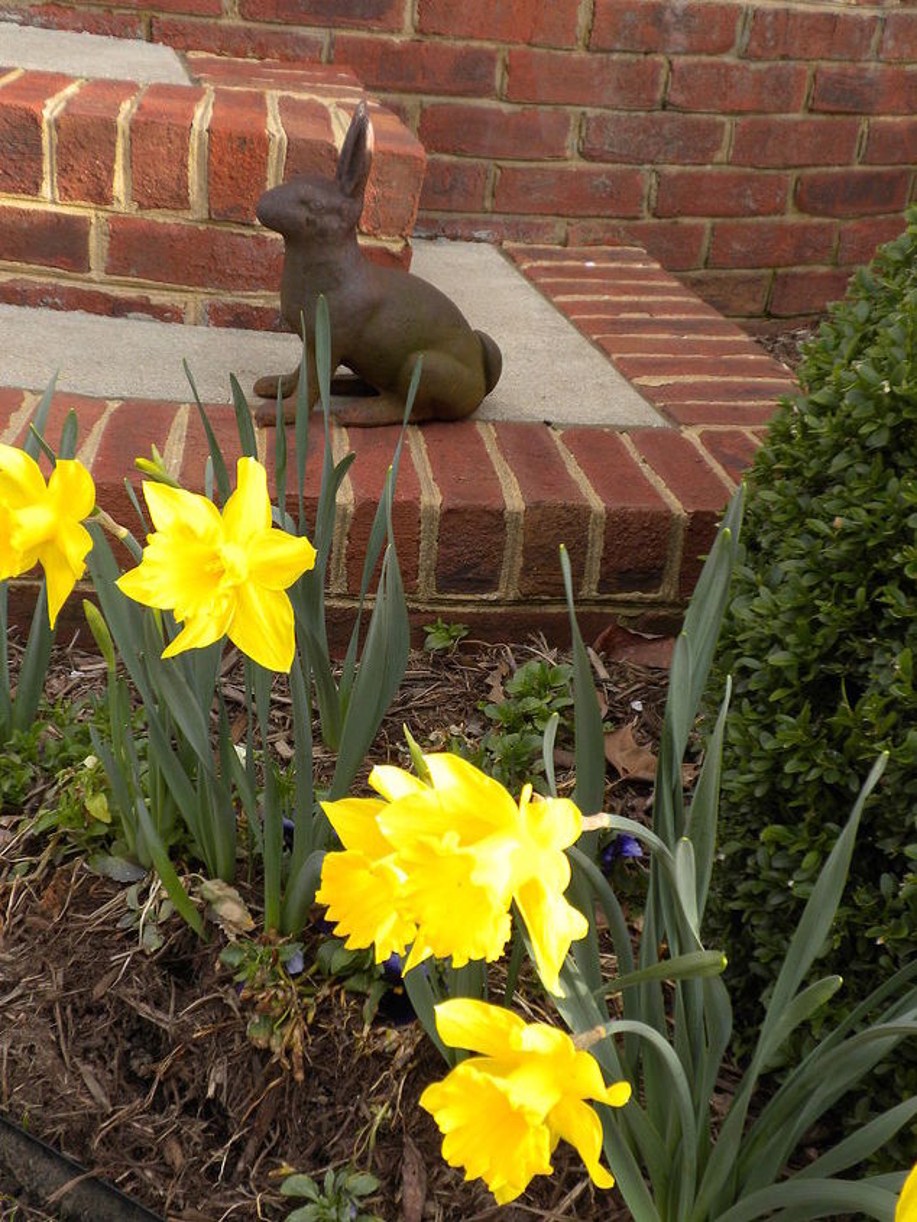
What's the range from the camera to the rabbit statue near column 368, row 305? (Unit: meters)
1.763 meters

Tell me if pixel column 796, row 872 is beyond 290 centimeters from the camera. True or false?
False

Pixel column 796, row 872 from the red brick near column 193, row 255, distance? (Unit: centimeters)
113.0 centimeters

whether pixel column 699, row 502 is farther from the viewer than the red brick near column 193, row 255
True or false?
False

